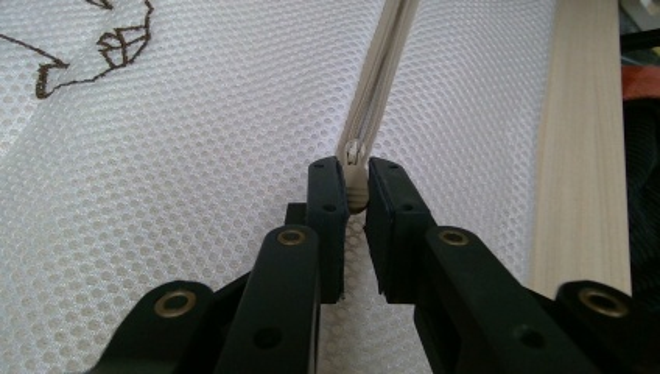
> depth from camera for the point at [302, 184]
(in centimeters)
13.0
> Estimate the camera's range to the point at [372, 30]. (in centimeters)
16.0
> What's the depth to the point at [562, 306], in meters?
0.057
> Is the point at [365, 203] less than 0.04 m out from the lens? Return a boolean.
false
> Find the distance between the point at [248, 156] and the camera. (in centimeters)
12.8
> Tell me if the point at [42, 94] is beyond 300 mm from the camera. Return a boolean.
false
